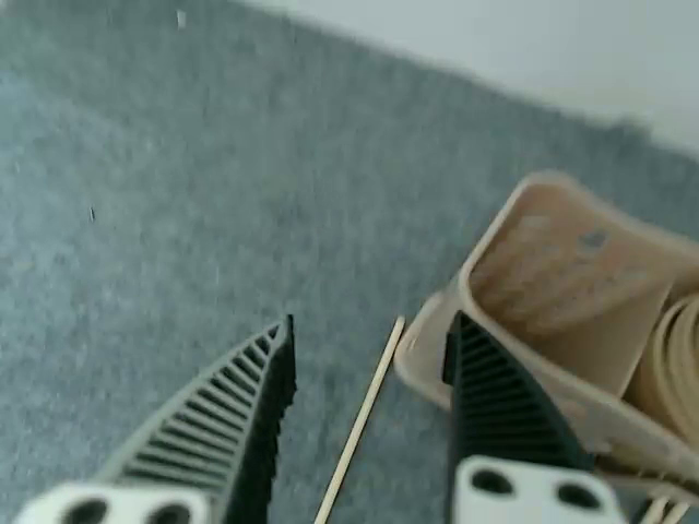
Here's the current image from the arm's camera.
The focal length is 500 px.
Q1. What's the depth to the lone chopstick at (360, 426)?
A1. About 316 millimeters

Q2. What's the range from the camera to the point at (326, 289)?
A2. About 349 millimeters

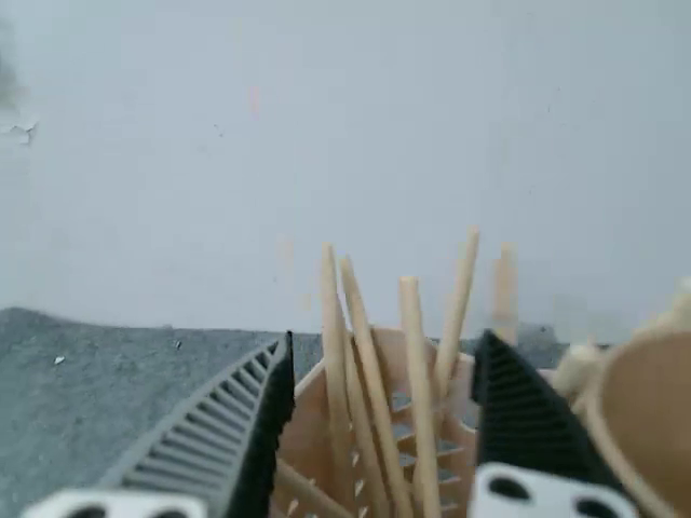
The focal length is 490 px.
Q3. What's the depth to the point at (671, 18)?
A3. About 265 millimeters

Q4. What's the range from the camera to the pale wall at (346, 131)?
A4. About 332 millimeters

